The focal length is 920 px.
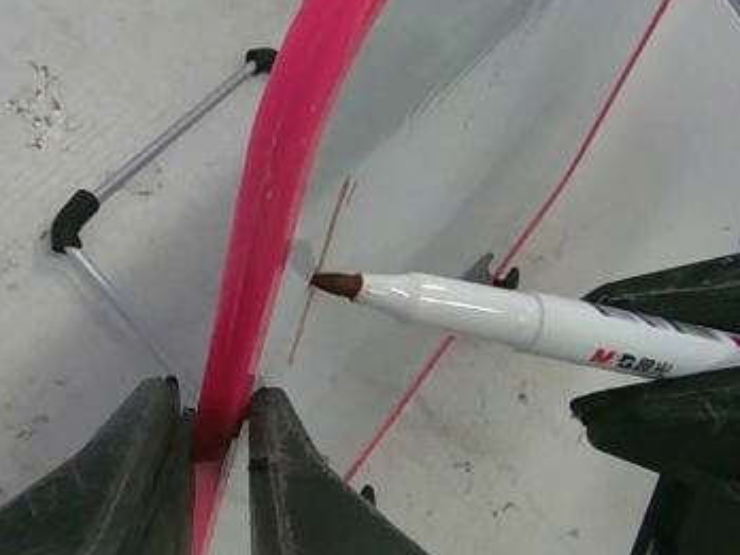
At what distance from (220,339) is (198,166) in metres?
0.282

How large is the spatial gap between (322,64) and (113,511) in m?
0.048

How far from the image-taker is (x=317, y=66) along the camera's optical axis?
88 mm

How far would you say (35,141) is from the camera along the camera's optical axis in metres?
0.343

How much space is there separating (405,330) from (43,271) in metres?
0.171

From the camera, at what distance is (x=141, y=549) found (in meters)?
0.091

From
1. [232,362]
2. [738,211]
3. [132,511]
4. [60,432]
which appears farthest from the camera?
[738,211]

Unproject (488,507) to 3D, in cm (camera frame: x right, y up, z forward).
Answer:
(5.2, -10.5, 42.9)

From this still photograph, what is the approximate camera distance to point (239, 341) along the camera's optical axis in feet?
0.374

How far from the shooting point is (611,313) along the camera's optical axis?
15.0cm

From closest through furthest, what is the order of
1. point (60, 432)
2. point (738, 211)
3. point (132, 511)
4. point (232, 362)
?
point (132, 511)
point (232, 362)
point (60, 432)
point (738, 211)

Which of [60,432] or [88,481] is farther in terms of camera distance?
[60,432]

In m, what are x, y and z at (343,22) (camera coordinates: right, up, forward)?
(-0.003, 0.024, 0.087)

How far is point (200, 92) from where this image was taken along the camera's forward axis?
400 millimetres

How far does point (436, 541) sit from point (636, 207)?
0.885 feet

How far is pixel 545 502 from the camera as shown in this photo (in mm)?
453

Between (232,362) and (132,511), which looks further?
(232,362)

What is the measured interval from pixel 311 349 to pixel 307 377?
13 mm

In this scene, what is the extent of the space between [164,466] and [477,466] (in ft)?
1.099

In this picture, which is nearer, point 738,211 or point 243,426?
point 243,426

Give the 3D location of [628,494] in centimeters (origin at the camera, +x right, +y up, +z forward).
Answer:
(13.1, -11.2, 49.3)

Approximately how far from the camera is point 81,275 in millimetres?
338

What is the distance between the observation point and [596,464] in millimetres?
485
